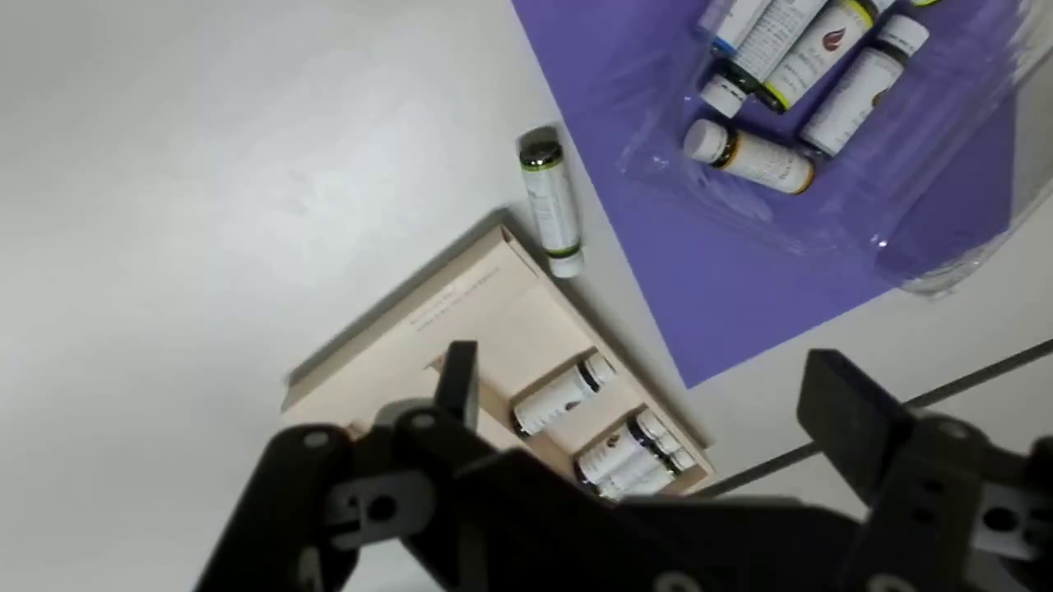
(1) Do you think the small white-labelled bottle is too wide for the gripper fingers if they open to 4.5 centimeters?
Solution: No
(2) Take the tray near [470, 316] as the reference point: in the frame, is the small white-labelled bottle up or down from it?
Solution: up
